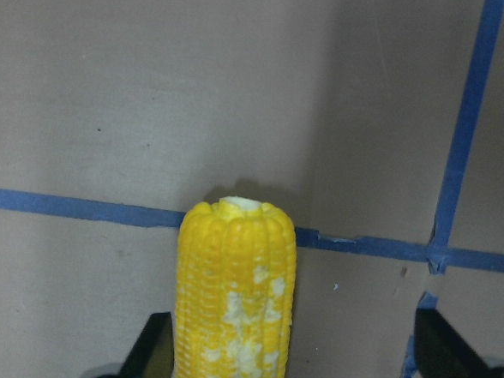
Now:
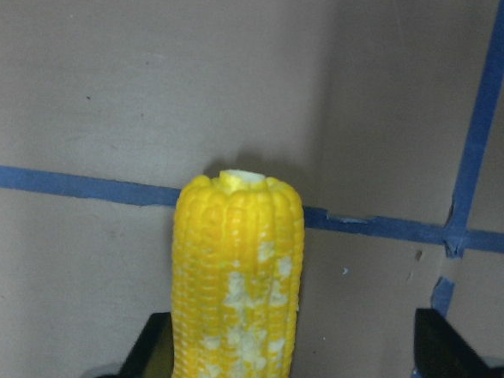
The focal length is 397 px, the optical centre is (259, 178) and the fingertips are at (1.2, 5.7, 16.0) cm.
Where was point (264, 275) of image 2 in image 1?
[259, 295]
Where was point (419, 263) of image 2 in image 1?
[404, 279]
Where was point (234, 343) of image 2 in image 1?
[232, 356]
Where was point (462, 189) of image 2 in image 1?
[443, 212]
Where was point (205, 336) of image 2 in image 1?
[206, 349]
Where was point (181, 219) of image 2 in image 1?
[184, 244]
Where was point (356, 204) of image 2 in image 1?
[345, 225]
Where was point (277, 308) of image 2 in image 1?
[271, 323]
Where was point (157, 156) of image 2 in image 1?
[162, 182]
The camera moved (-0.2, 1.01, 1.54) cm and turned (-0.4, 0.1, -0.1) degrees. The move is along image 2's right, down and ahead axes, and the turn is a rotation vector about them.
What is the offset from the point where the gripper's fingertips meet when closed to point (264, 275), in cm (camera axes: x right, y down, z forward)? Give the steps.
Same point in image 1: (259, 295)
Lens distortion: small
Without the rotation = (259, 295) rotated by (0.4, -0.1, 0.1) degrees = (258, 292)
Shift in y = 292 - 275 = 17 px
Pixels from centre = 292 - 178 = 114 px
Depth = (focal length * move down - pixels from centre * move ahead) / shift = (397 * 1.01 - 114 * 1.54) / 17 = (400.97 - 175.56) / 17 = 225.41 / 17 = 13.3 cm
Right of the camera = (x - centre x) * depth / focal length = (264 - 259) * 13.3 / 397 = 0.2 cm
Down from the camera = (y - centre y) * depth / focal length = (275 - 178) * 13.3 / 397 = 3.2 cm
Offset = (right, down, depth) - fingertips = (0.2, 3.2, 13.3) - (1.2, 5.7, 16.0) = (-1.0, -2.5, -2.7) cm
Is that point where the fingertips would close? no
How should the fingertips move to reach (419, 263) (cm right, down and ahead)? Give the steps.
Same point in image 1: (404, 279)
Lens distortion: small
Without the rotation = (404, 279) rotated by (0.4, -0.1, 0.1) degrees = (403, 276)
Shift in x = 403 - 419 = -16 px
Pixels from centre = 403 - 259 = 144 px
Depth = (focal length * move right - pixels from centre * move ahead) / shift = (397 * (-0.2) - 144 * 1.54) / (-16) = (-79.4 - 221.76) / (-16) = -301.16 / (-16) = 18.8 cm
Right of the camera = (x - centre x) * depth / focal length = (419 - 259) * 18.8 / 397 = 7.6 cm
Down from the camera = (y - centre y) * depth / focal length = (263 - 178) * 18.8 / 397 = 4.0 cm
Offset = (right, down, depth) - fingertips = (7.6, 4.0, 18.8) - (1.2, 5.7, 16.0) = (6.4, -1.7, 2.8) cm
Is that point where the fingertips would close? no
